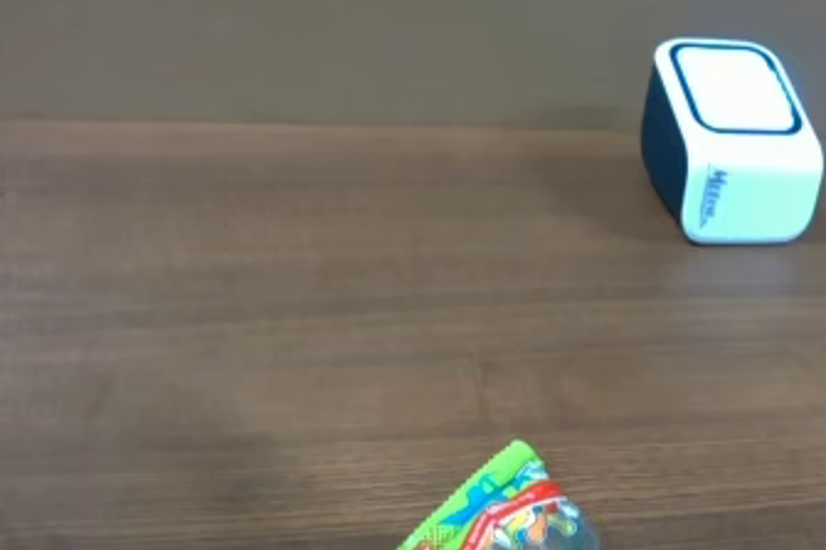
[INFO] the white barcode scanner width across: 11.1 cm
